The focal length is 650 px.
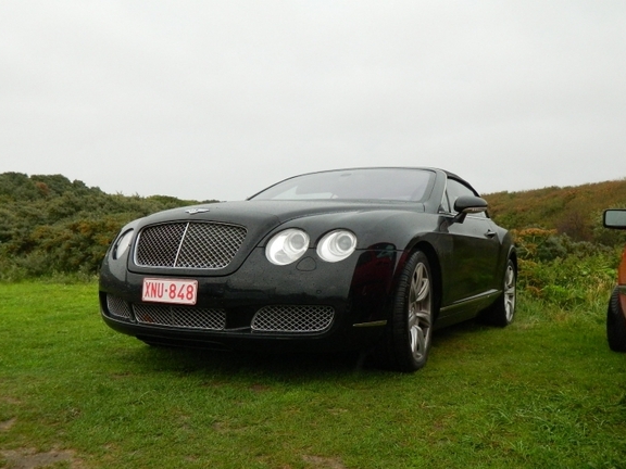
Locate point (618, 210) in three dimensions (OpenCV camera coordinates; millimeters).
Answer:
(1909, -153, 4011)

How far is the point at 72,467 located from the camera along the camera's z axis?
2310 millimetres

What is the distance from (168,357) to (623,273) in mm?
2787

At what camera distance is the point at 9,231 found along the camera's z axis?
15.9 meters

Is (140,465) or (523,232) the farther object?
(523,232)

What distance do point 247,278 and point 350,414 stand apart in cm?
90

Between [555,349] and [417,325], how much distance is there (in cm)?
131

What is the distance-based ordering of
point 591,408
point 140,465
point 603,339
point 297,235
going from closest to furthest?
point 140,465, point 591,408, point 297,235, point 603,339

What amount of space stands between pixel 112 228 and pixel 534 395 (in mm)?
11889

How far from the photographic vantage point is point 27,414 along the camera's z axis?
9.49 feet

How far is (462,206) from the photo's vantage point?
445 cm

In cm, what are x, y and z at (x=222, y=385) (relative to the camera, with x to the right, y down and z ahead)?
(-47, 79, 338)

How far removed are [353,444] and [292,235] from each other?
4.22 ft

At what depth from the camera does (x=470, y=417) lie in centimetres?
281

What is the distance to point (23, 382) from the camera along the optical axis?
3487 millimetres

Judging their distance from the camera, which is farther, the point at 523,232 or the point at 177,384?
the point at 523,232

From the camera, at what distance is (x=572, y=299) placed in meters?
7.81

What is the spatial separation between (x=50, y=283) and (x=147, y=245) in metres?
7.44

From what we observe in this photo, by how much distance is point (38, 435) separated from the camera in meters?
2.63

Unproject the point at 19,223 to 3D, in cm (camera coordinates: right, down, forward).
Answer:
(-753, -29, 1669)

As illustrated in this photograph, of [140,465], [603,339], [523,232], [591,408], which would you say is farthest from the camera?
[523,232]

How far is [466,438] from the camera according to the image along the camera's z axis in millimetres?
2532
